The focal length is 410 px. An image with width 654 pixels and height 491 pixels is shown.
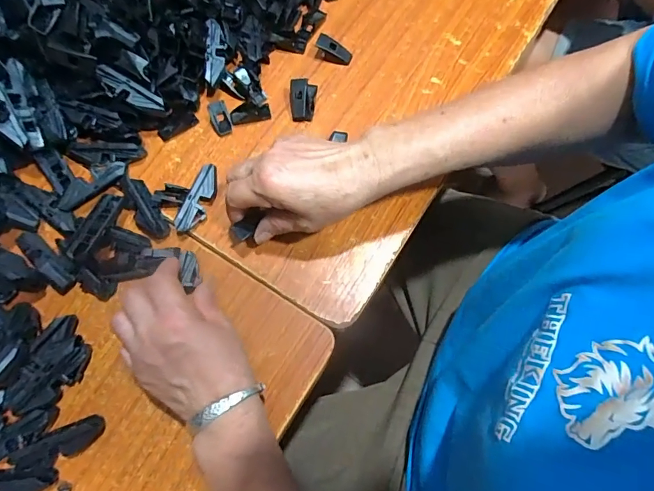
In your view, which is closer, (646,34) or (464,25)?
(646,34)

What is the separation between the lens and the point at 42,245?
1.304ft

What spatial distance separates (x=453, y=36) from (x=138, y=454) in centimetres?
51.7

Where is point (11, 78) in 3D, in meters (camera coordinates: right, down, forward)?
(-0.309, -0.163, 0.404)

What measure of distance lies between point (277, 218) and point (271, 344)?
0.112 meters

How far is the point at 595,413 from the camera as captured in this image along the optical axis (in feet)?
0.624

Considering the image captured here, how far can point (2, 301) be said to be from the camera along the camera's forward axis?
371 millimetres

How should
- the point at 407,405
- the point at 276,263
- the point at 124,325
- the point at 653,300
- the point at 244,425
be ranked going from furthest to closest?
the point at 407,405
the point at 276,263
the point at 124,325
the point at 244,425
the point at 653,300

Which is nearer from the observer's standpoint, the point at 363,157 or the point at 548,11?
the point at 363,157

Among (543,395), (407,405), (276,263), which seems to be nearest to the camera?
(543,395)

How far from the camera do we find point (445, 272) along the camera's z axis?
1.588 ft

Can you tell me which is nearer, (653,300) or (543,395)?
(653,300)

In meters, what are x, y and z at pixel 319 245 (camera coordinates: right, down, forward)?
(-0.007, 0.000, 0.384)

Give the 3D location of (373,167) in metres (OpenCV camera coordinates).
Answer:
(0.036, -0.059, 0.314)

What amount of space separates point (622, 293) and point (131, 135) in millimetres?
425

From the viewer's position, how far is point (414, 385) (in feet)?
1.426

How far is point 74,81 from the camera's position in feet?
1.288

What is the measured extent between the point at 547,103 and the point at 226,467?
13.52 inches

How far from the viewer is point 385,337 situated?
94.5cm

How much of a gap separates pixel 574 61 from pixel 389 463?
1.274ft

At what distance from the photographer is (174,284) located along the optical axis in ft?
1.070

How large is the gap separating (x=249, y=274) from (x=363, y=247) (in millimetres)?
109

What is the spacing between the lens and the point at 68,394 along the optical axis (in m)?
0.361
